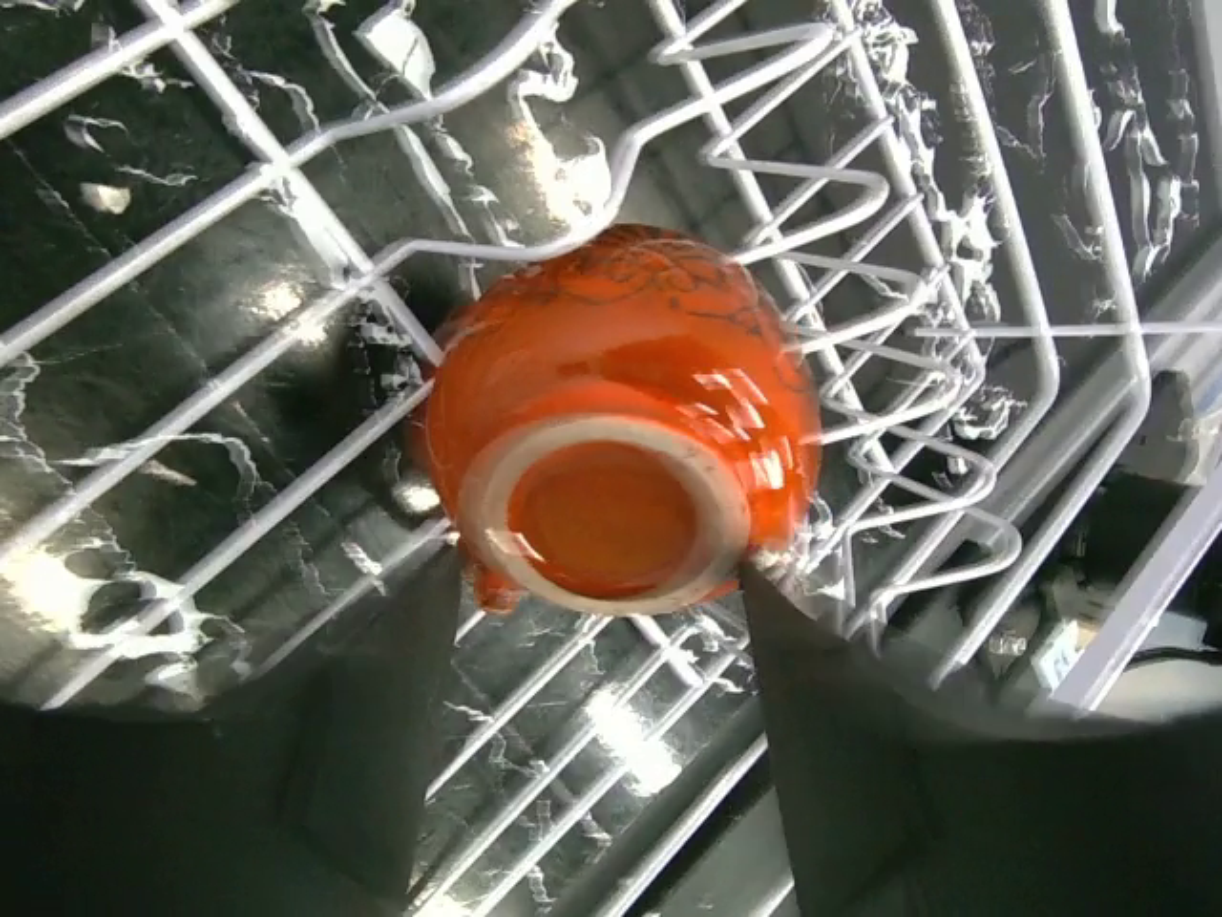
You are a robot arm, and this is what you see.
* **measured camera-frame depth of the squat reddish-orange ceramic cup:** 12 cm
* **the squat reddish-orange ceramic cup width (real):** 7 cm
